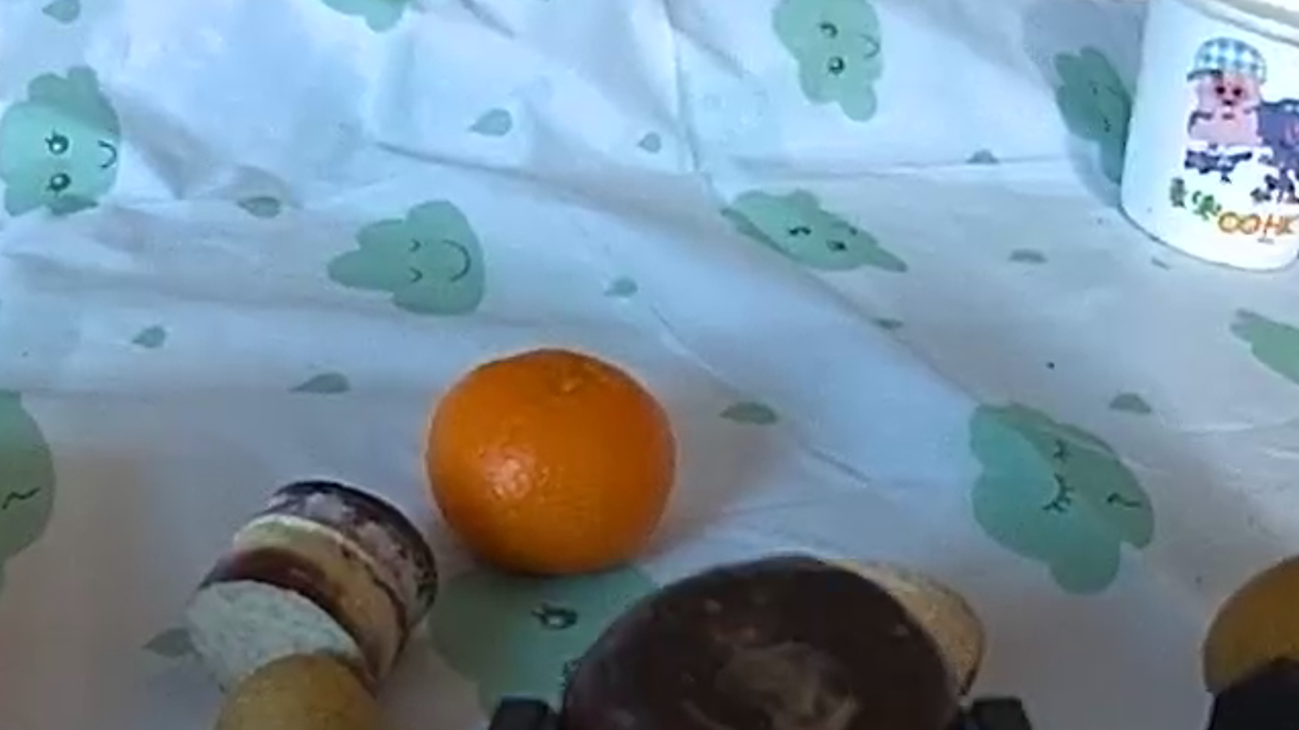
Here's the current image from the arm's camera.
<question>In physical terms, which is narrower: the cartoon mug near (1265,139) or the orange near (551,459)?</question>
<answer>the orange</answer>
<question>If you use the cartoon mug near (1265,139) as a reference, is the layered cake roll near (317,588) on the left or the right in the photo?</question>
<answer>left</answer>
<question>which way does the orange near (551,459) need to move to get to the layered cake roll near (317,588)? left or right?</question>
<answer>left</answer>
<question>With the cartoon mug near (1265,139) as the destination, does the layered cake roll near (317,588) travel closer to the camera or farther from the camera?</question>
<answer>farther</answer>
